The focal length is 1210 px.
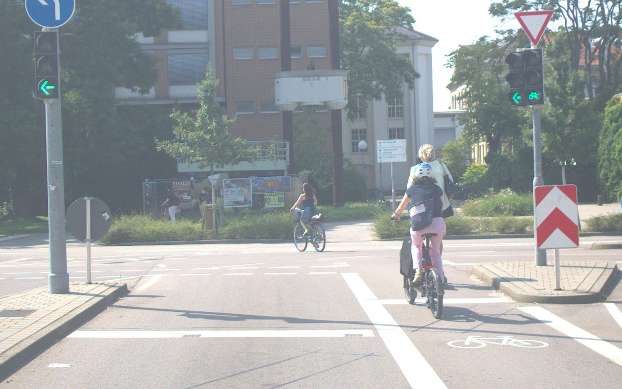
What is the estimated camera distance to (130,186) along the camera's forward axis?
59.8 metres

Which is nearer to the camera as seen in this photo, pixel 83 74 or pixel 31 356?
pixel 31 356

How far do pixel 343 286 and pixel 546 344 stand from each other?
6117 millimetres

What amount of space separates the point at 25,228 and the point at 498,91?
117 ft

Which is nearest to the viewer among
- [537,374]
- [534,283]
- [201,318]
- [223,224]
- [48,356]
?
[537,374]

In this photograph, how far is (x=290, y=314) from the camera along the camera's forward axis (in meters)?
13.6

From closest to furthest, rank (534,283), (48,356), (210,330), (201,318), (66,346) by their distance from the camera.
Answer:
(48,356)
(66,346)
(210,330)
(201,318)
(534,283)

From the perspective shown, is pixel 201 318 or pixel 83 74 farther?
pixel 83 74

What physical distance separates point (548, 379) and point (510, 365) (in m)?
0.63

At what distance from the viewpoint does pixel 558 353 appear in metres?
10.4

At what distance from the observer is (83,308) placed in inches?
515

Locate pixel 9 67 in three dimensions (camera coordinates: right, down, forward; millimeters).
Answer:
(-12835, -5359, 51350)

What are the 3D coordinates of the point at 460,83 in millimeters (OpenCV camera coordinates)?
(9906, -7267, 79923)

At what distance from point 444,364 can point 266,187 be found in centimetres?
4232

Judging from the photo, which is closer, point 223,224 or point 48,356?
point 48,356

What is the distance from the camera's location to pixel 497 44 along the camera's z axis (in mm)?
73499

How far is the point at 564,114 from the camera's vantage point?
131ft

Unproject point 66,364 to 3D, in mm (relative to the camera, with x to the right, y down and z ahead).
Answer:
(-1995, 1376, 9854)

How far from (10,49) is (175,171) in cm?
1205

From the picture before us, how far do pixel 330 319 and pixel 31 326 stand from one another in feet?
10.3

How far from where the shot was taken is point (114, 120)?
55034 mm

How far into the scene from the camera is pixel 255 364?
980 cm

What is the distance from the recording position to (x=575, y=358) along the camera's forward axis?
1016 cm
